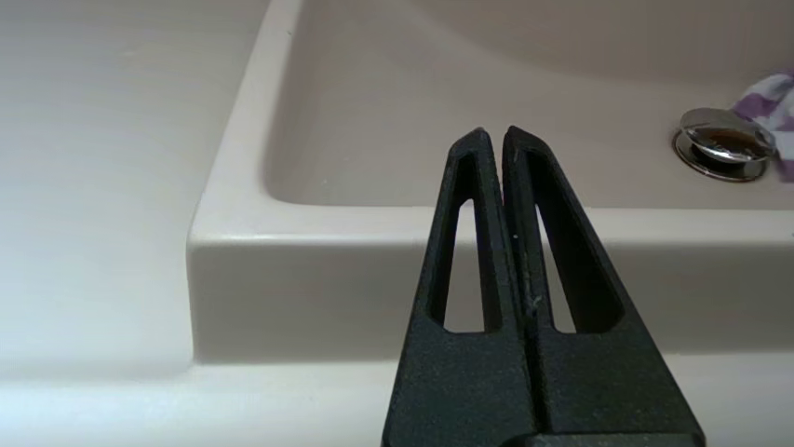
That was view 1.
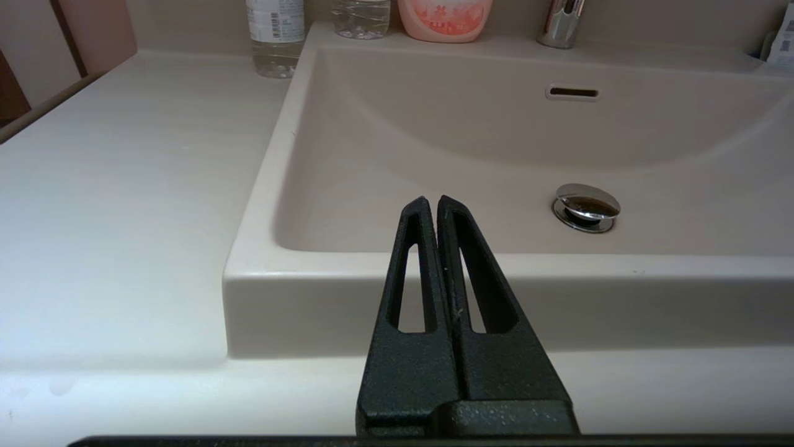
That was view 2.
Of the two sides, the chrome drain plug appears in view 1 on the right.
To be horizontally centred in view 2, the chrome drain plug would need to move left.
